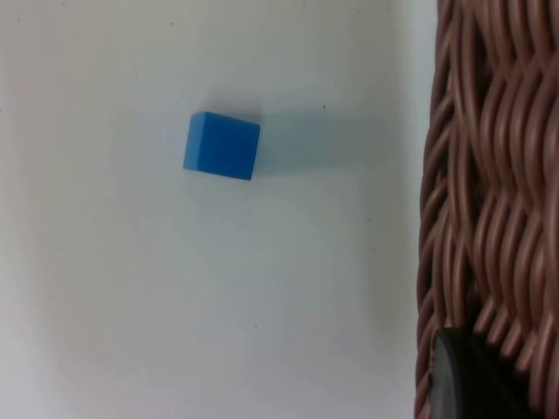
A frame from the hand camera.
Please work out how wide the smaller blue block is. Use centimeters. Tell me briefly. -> It's about 3.7 centimeters across.
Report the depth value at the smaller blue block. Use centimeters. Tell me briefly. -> The camera is 26.2 centimeters from the smaller blue block.
